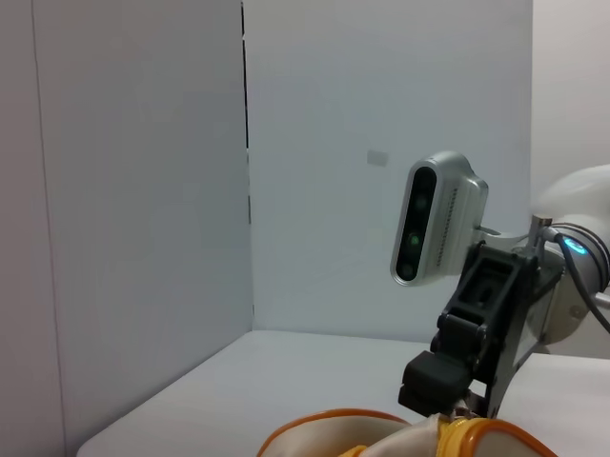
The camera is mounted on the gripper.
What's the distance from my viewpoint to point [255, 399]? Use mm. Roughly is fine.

approximately 670 mm

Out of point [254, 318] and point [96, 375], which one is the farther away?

point [254, 318]

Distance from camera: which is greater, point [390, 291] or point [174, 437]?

point [390, 291]

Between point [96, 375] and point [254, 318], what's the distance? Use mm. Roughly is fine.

approximately 384 mm

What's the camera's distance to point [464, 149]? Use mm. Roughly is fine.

approximately 823 mm

